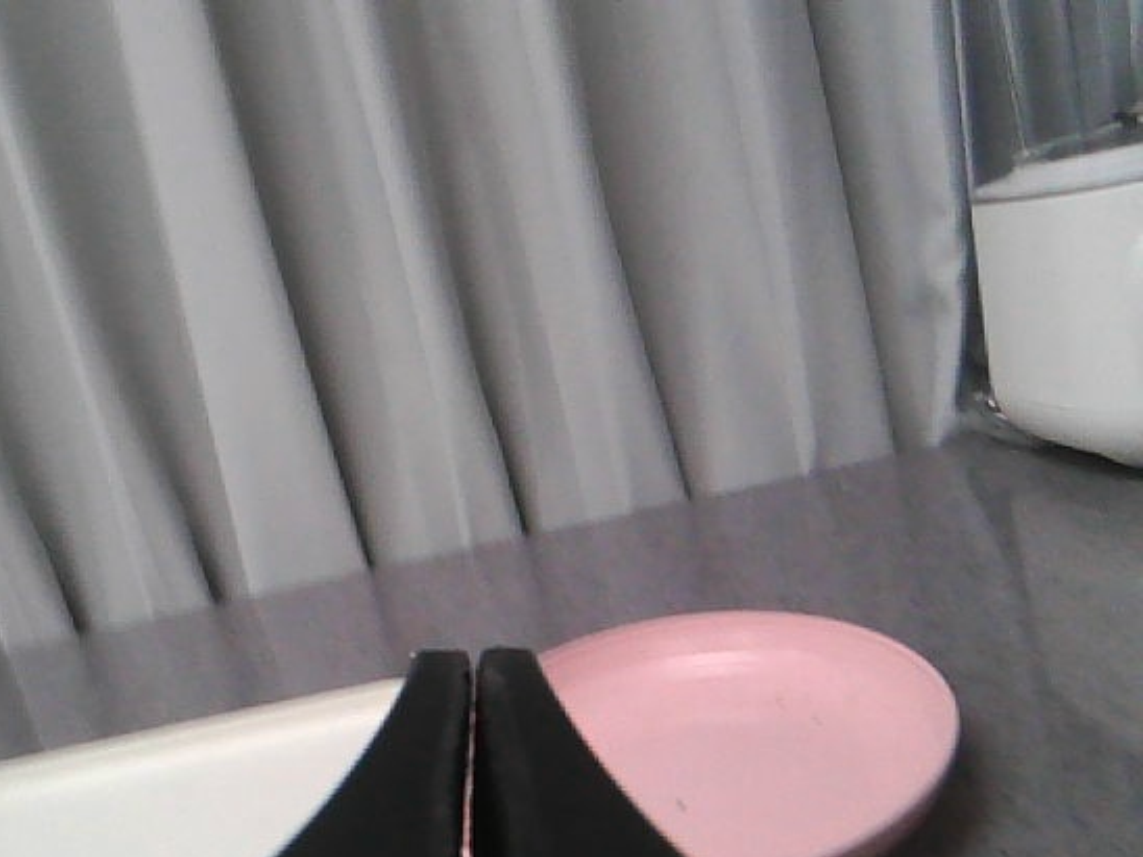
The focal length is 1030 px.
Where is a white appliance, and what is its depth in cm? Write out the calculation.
Position in the image: (1056, 224)
Endpoints: (1057, 161), (1057, 441)
Size in the image = 441 − 161 = 280 px
Actual size ≈ 16.8 cm
Depth = focal length × actual size / size in the image = 1030 × 16.8 / 280 = 61.8 cm
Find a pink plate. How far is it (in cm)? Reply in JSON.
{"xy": [783, 741], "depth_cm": 41.2}
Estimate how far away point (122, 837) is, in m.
0.474
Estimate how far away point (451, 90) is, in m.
0.760
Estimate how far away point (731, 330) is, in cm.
78.5
